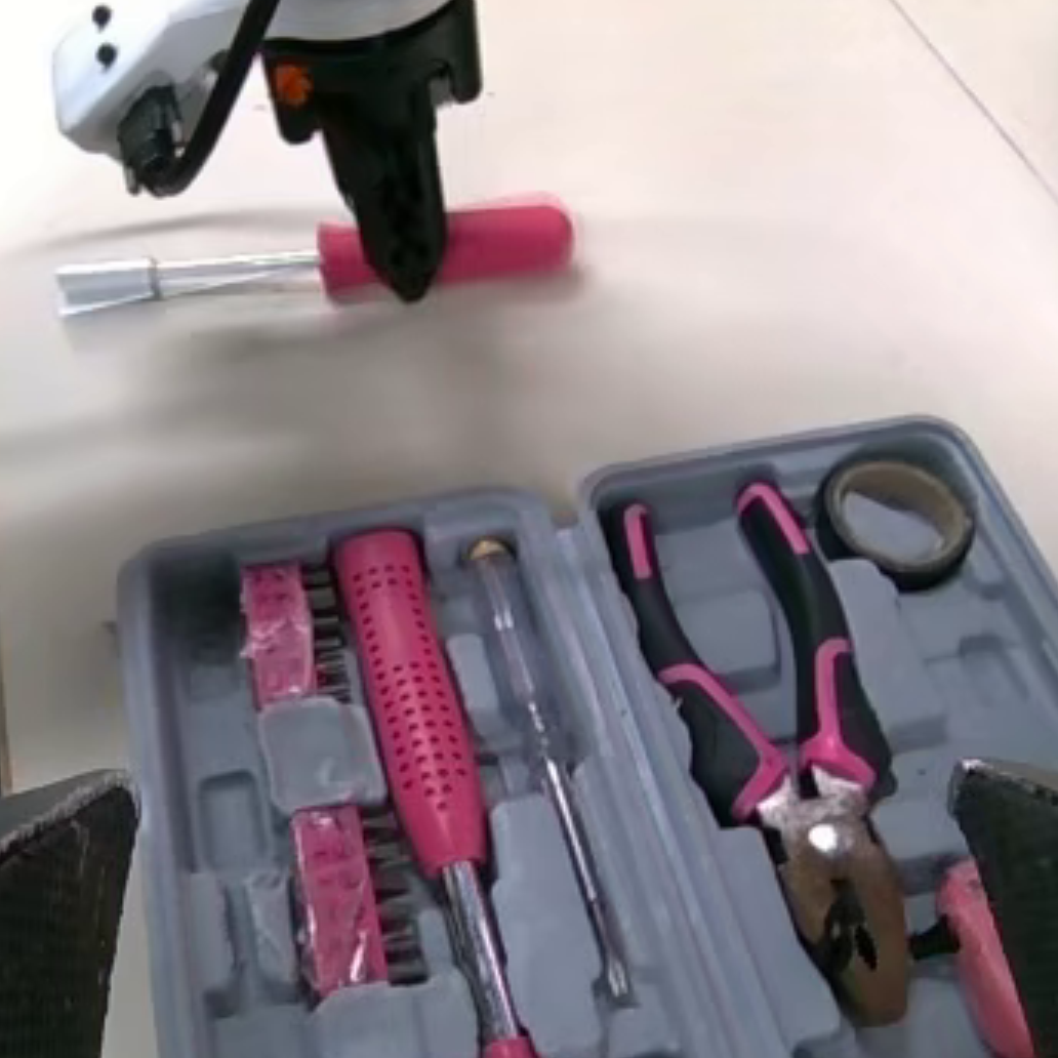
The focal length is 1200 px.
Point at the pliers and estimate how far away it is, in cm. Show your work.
Position in the image: (810, 798)
Edge pixels: (700, 786), (875, 717)
Span in pixels = sqrt((875 - 700)^2 + (786 - 717)^2) = 188 px
Actual span: about 4.8 cm
Distance from the camera = focal length * actual span / span in pixels = 1200 * 4.8 / 188 = 30.6 cm
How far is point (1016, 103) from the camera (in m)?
0.469
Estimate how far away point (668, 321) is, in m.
0.403
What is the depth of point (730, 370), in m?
0.391
